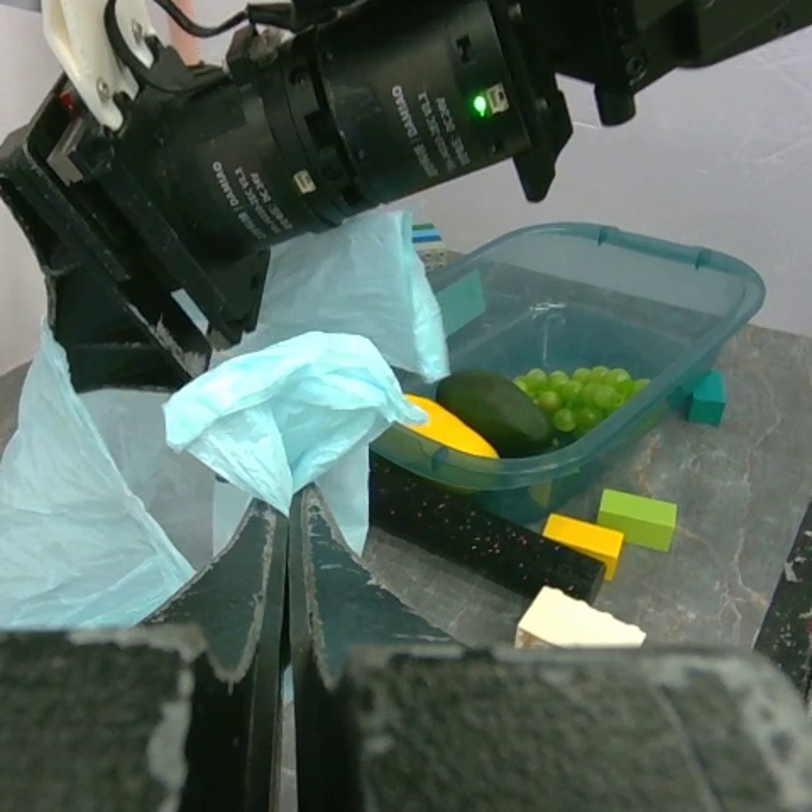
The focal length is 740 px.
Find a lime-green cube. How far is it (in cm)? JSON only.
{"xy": [633, 515], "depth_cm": 51.4}
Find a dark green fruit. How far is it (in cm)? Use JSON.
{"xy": [479, 393], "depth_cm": 58.3}
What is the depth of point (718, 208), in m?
0.760
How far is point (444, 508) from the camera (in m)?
0.521
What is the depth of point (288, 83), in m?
0.201
